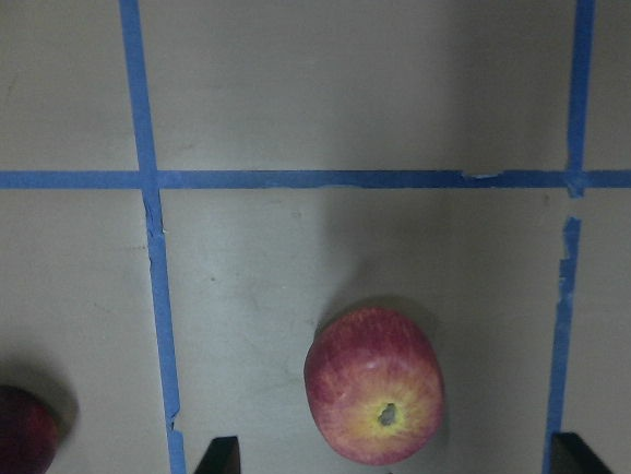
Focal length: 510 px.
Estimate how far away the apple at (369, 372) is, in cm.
26.2
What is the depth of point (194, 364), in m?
0.311
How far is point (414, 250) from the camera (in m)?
0.293
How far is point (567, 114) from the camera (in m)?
0.274
